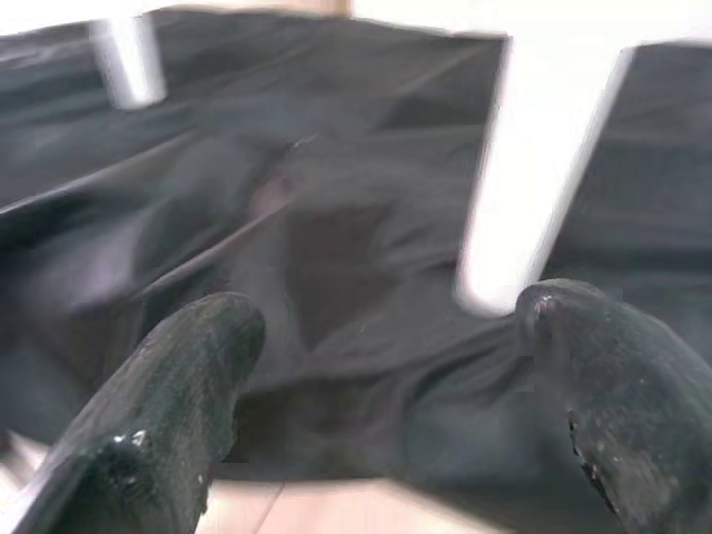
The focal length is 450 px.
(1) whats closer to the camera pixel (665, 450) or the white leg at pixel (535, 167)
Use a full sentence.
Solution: Of the white leg at pixel (535, 167) and pixel (665, 450), the one nearer the lens is pixel (665, 450).
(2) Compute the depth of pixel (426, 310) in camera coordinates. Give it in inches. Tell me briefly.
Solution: Pixel (426, 310) sits 5.8 inches from the camera.
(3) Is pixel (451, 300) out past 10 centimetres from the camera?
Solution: Yes.
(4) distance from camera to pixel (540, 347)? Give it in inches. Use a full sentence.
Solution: Seen from the camera, pixel (540, 347) lies at a depth of 3.6 inches.
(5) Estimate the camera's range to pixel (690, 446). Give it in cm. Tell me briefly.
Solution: The depth of pixel (690, 446) is 5.8 centimetres.
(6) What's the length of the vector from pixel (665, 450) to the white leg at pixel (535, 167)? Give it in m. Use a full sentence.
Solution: Measured point to point, pixel (665, 450) and the white leg at pixel (535, 167) are 0.087 metres apart.
